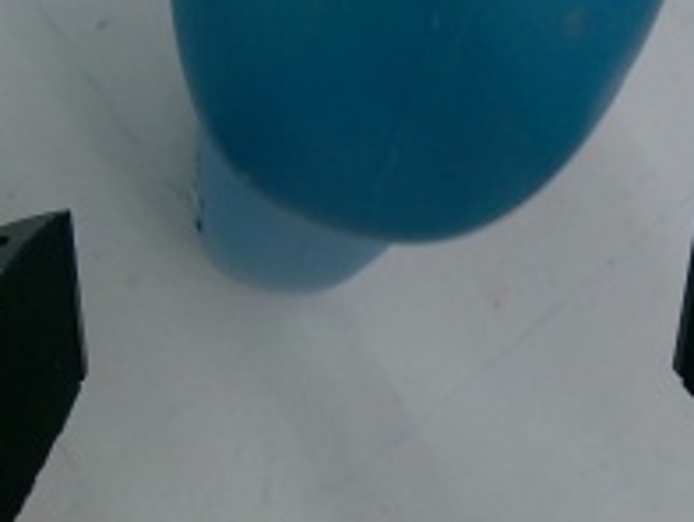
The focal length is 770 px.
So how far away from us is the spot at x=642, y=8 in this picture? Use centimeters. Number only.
7
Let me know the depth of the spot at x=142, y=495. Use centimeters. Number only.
21
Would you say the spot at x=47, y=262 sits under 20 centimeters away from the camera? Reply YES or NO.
YES
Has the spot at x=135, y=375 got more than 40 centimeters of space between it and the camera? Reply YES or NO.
NO
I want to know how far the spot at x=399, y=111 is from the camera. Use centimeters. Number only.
7
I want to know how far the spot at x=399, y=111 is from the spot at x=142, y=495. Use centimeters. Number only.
17
